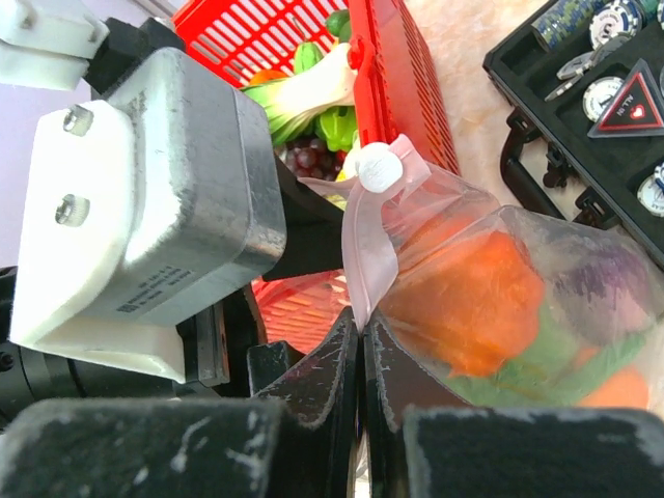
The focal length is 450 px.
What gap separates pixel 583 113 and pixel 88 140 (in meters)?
0.411

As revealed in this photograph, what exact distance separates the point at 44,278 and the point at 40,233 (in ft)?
0.042

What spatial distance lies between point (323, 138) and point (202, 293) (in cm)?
41.9

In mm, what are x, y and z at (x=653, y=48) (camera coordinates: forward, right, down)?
(356, 275, -172)

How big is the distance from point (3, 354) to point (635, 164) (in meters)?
0.408

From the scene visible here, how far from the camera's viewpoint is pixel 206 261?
0.118 meters

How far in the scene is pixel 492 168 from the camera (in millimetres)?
483

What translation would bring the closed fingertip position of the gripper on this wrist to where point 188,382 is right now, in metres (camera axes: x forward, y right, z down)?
(0.004, -0.057, 0.023)

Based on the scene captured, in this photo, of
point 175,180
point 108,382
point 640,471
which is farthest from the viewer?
point 108,382

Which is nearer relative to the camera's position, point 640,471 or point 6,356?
point 640,471

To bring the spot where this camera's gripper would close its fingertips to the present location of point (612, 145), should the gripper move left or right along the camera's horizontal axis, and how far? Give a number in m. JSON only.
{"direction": "right", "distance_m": 0.233}

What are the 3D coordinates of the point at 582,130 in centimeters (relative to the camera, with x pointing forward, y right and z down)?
(39.0, 23.0, -10.9)

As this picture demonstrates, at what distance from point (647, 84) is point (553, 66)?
10.2cm

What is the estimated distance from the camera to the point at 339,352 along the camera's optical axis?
0.102 meters

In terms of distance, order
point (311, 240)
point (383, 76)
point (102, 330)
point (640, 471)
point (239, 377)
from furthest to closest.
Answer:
point (383, 76), point (311, 240), point (239, 377), point (102, 330), point (640, 471)

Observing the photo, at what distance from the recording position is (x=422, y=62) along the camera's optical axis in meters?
0.506

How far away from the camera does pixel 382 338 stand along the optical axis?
112 millimetres

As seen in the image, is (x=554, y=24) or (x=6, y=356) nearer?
(x=6, y=356)

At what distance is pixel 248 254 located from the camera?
4.80 inches

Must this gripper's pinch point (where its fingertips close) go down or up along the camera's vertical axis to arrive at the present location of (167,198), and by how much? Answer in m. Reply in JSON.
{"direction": "up", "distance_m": 0.033}

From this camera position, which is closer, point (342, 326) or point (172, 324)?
point (342, 326)

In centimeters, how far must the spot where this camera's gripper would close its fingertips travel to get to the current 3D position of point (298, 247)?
6.1

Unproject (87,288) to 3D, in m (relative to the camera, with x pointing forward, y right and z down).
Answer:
(0.112, -0.058, 0.010)

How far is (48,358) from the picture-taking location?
0.480ft

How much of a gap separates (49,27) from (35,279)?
73 millimetres

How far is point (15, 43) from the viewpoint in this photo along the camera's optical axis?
0.134 metres

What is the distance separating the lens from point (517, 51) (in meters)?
0.461
